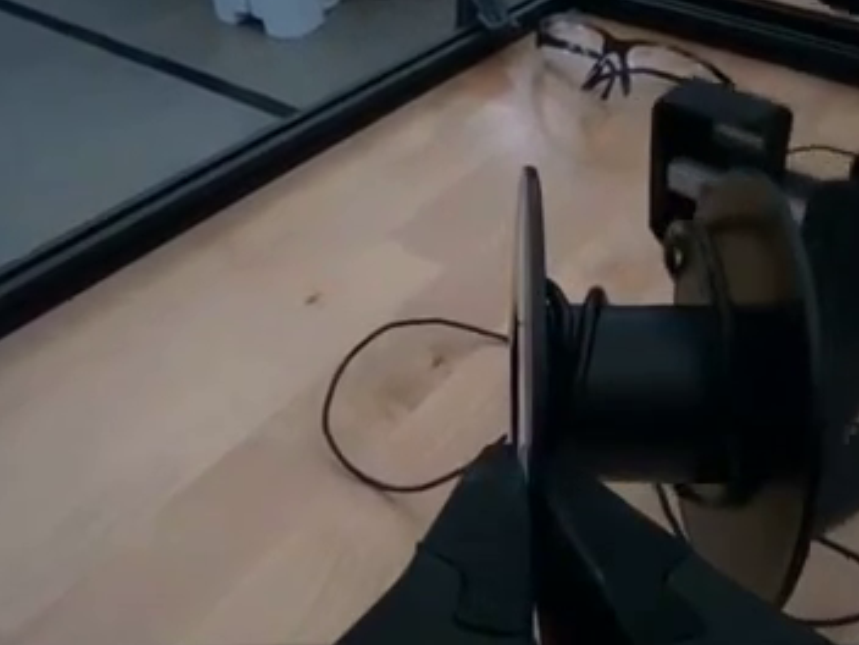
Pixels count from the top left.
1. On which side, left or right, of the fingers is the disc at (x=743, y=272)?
right
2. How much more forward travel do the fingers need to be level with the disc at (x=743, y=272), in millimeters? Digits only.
40
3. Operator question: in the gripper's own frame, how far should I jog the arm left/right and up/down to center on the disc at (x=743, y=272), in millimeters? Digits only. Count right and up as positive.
39, 21
